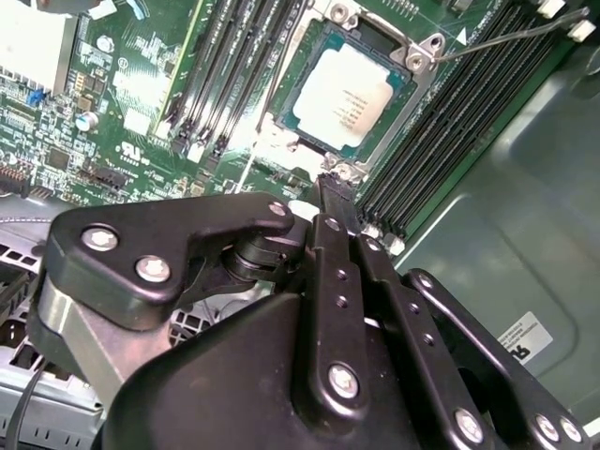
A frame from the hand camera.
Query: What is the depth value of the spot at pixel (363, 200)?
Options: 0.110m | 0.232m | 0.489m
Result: 0.232m
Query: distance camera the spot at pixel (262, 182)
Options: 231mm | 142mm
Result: 231mm
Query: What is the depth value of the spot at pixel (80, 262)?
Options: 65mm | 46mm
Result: 65mm
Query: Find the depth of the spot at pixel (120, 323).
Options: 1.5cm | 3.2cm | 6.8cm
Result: 6.8cm
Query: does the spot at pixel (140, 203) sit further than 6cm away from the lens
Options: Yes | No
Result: Yes
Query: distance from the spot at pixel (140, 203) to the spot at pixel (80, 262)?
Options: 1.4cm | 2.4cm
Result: 2.4cm
